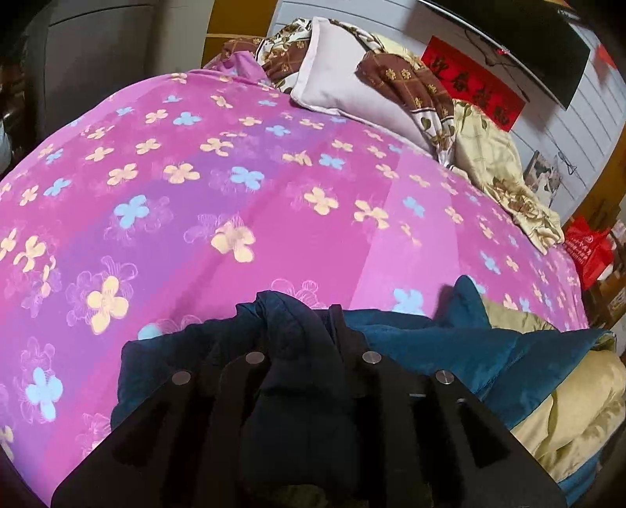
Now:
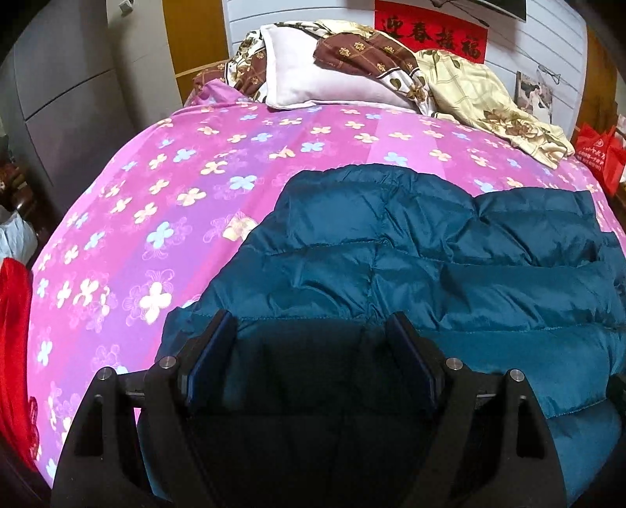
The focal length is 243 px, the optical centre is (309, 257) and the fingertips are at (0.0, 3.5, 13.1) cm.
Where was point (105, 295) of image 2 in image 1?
[49, 269]
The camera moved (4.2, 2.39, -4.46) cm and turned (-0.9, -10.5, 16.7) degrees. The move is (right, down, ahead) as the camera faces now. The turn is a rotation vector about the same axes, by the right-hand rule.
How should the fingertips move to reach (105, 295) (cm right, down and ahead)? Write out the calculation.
In image 1: (49, 269)
Lens distortion: too large to triangulate
Estimated depth ≈ 19.0 cm
Right of the camera ≈ -22.1 cm
Down from the camera ≈ 4.2 cm
Offset = (right, down, depth) − fingertips = (-22.1, 4.2, 19.0) − (0.0, 3.5, 13.1) = (-22.1, 0.7, 5.9) cm
Is that point where the fingertips would close? no
